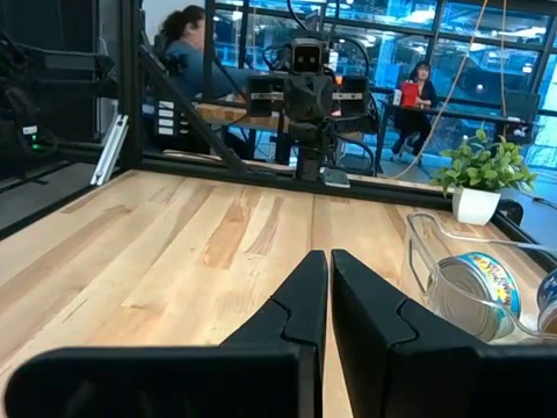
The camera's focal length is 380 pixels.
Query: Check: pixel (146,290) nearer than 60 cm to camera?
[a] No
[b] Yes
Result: [b] Yes
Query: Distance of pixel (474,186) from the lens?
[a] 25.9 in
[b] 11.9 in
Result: [a] 25.9 in
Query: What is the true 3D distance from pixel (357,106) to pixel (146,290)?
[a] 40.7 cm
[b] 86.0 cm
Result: [a] 40.7 cm
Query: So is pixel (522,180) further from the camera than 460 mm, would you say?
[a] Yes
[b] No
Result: [a] Yes
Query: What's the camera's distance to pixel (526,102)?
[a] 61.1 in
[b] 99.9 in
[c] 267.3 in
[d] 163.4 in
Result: [d] 163.4 in
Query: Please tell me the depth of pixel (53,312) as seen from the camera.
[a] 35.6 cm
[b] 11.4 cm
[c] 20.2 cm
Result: [a] 35.6 cm
